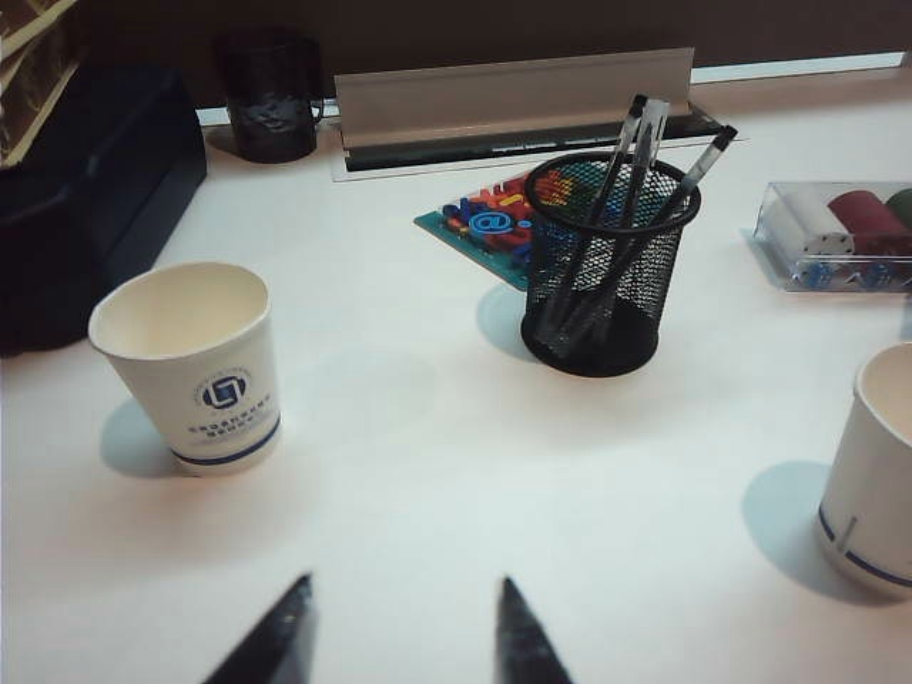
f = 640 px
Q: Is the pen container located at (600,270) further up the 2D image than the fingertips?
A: Yes.
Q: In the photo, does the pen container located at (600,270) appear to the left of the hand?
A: no
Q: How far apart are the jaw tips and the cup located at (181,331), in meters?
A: Looks like 0.260m.
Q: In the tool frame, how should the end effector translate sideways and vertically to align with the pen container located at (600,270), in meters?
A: The gripper should go 0.074m to the right and 0.046m down.
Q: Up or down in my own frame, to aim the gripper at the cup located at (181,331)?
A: To aim directly at the cup located at (181,331), the end effector must shift, in its own frame, down.
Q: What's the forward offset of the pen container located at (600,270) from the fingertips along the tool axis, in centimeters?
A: 23.9cm more.
